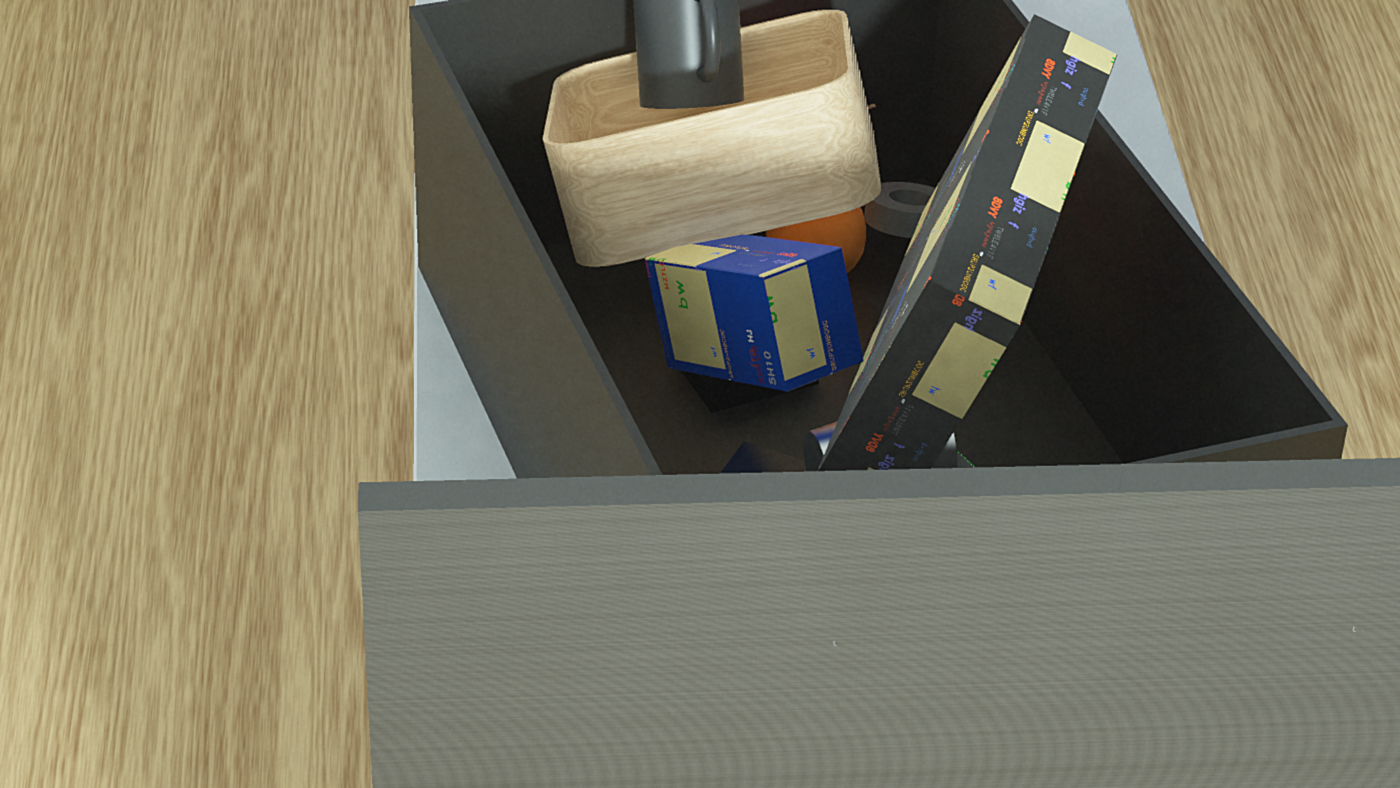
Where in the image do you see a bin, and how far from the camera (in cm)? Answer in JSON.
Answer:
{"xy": [716, 150], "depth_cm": 206.4}

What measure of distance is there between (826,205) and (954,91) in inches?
11.94

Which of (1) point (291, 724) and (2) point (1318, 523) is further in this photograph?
(1) point (291, 724)

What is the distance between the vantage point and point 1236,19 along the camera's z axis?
12.909 feet

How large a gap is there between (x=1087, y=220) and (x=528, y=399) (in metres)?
0.40

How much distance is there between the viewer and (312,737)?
9.592ft

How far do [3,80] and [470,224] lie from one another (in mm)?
1765

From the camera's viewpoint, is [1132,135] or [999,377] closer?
[999,377]

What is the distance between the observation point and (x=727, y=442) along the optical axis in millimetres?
2182

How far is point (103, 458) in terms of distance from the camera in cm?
322.5

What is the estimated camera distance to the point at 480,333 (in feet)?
7.14

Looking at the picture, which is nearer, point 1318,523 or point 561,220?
point 1318,523

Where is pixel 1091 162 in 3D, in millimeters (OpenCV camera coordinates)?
(259, -153, 2132)

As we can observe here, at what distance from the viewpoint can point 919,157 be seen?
2422 mm

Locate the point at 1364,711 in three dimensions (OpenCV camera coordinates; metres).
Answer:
(0.319, 0.152, 1.546)

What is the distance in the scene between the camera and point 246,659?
300.2 cm

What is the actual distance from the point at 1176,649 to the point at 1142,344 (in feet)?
2.03

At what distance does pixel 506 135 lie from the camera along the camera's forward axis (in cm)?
228.4
